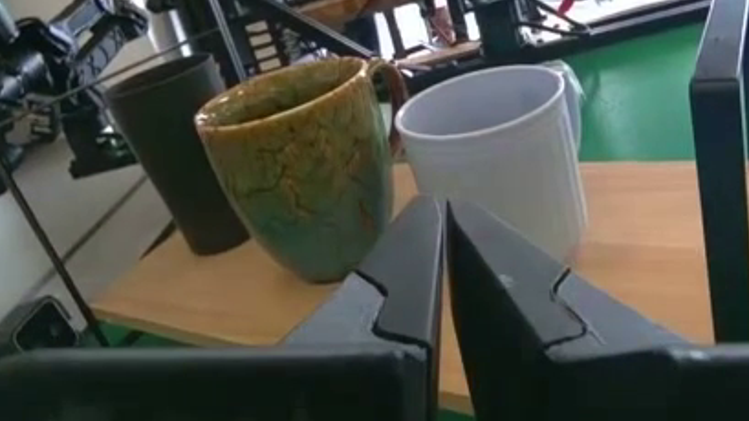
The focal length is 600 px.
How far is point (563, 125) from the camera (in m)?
0.285
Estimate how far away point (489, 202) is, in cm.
28.3
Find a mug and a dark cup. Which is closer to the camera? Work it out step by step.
Mug: pixel (489, 138), depth: about 26.9 cm
Dark cup: pixel (156, 101), depth: about 39.2 cm
Compare the depths: 26.9 < 39.2
Closer: mug
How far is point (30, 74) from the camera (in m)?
0.717
